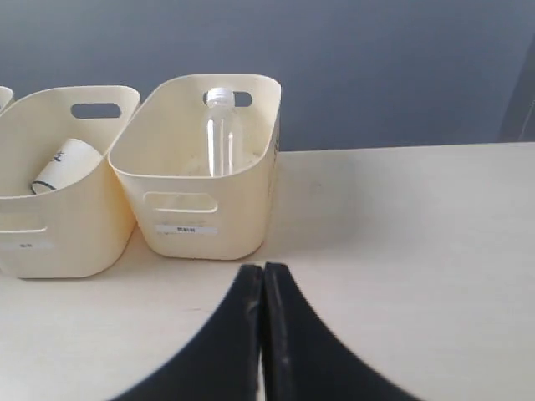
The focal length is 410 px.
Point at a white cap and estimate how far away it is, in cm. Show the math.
Position in the image: (221, 95)
Edge pixels: (206, 97), (234, 97)
Size in pixels = 234 - 206 = 28 px
Real size: about 4.0 cm
Distance = focal length * real size / size in pixels = 410 * 4.0 / 28 = 58.6 cm
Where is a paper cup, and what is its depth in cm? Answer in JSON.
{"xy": [77, 158], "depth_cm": 60.2}
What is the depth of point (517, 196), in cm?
56.3
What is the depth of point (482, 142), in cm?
101.5
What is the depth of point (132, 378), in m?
0.399
